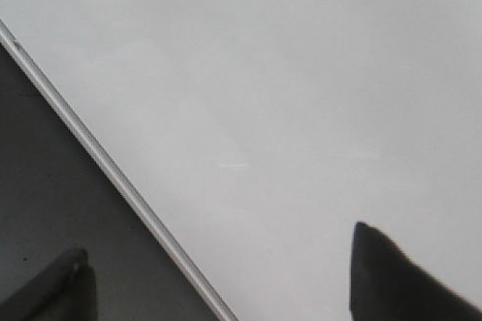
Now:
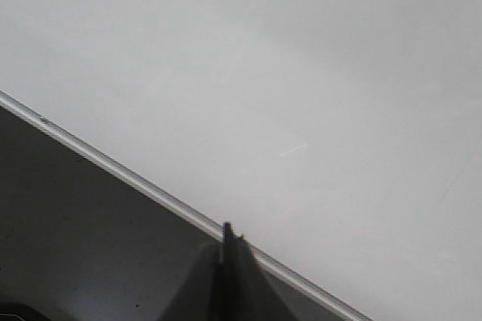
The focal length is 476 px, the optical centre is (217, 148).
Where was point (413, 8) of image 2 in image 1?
[404, 83]
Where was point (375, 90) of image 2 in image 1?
[344, 141]
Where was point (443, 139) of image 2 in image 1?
[384, 205]
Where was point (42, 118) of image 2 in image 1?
[15, 42]
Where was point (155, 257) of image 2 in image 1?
[61, 219]
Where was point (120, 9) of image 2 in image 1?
out of view
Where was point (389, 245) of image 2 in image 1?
[300, 282]
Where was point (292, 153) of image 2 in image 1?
[247, 169]
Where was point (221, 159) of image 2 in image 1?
[179, 150]
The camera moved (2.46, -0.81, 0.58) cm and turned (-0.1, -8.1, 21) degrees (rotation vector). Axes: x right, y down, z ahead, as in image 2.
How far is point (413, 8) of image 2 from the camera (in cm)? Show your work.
In image 1: (404, 83)
Lens distortion: small
With the camera's turn undone = (404, 83) rotated by (0.1, 8.1, -21) degrees = (446, -2)
Disparity in x = 446 - 413 = 33 px
Pixels from centre = 446 - 217 = 229 px
Depth = (focal length * move right - pixels from centre * move ahead) / disparity = (476 * 2.46 - 229 * 0.58) / 33 = (1170.96 - 132.82) / 33 = 1038.14 / 33 = 31.5 cm
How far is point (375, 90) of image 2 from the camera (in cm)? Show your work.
In image 1: (344, 141)
Lens distortion: small
With the camera's turn undone = (344, 141) rotated by (0.1, 8.1, -21) degrees = (406, 80)
Disparity in x = 406 - 375 = 31 px
Pixels from centre = 406 - 217 = 189 px
Depth = (focal length * move right - pixels from centre * move ahead) / disparity = (476 * 2.46 - 189 * 0.58) / 31 = (1170.96 - 109.62) / 31 = 1061.34 / 31 = 34.2 cm
